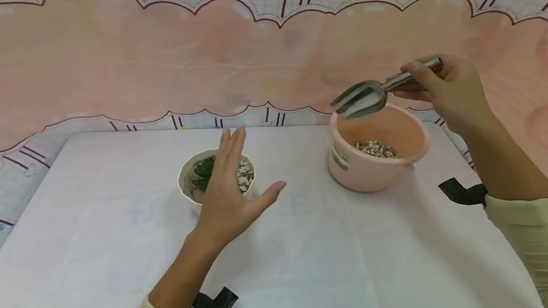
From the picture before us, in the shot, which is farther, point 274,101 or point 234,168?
point 274,101

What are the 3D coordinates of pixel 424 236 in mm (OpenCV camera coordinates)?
(298, 180, 548)

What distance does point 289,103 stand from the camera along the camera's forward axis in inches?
26.92

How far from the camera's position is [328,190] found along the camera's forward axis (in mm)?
619

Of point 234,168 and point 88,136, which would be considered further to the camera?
point 88,136

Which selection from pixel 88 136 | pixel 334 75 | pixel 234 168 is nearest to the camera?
pixel 234 168

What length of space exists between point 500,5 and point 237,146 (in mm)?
570

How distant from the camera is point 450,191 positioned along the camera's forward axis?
0.398m

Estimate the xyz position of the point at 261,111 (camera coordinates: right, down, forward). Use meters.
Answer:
(-0.033, -0.120, 0.698)

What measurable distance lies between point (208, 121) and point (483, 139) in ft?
1.898

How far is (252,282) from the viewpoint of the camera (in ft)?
1.600

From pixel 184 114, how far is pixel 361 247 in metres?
0.521

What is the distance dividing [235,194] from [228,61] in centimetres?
34.1

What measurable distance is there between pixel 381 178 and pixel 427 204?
0.131 m

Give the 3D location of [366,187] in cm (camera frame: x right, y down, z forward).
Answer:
(19.7, 7.7, 58.7)

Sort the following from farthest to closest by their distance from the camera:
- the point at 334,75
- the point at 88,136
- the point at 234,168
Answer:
the point at 88,136, the point at 334,75, the point at 234,168

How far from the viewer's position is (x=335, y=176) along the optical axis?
24.48 inches

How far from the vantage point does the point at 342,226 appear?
557 millimetres

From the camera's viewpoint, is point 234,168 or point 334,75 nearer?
point 234,168

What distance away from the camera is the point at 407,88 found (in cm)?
41.8

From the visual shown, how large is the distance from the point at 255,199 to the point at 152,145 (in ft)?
1.340

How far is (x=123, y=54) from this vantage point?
0.526m

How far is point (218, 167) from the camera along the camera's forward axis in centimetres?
38.0
